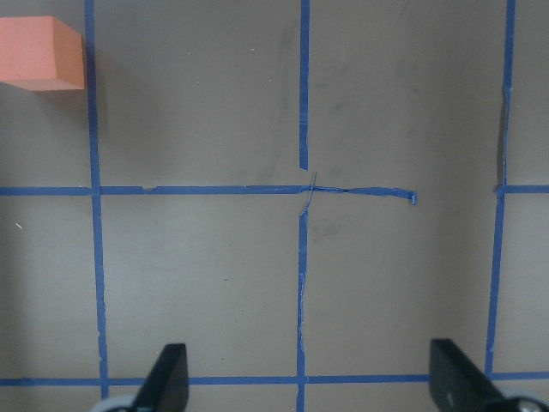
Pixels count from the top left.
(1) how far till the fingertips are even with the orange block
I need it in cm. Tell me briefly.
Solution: Around 25.4 cm to go.
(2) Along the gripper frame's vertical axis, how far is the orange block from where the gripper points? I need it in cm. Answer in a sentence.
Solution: Shift 19.0 cm up to line up.
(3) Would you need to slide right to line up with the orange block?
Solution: no
